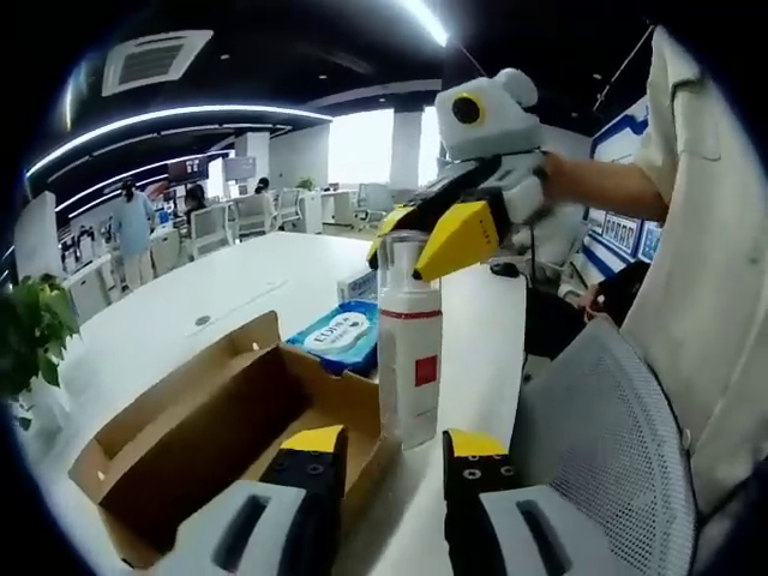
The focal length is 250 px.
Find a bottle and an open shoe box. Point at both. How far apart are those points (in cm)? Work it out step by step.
Bottle: pixel (409, 348), depth ~ 11.9 cm
Open shoe box: pixel (204, 444), depth ~ 16.5 cm
Difference in the image plane ~ 21.9 cm
Depth difference = 16.5 - 11.9 = 4.6 cm
Straight-line distance = sqrt(difference in the image plane**2 + depth difference**2) = sqrt(21.9**2 + 4.6**2) = 22.4 cm
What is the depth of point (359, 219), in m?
4.28
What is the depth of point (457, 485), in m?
0.07
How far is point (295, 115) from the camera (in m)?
3.71
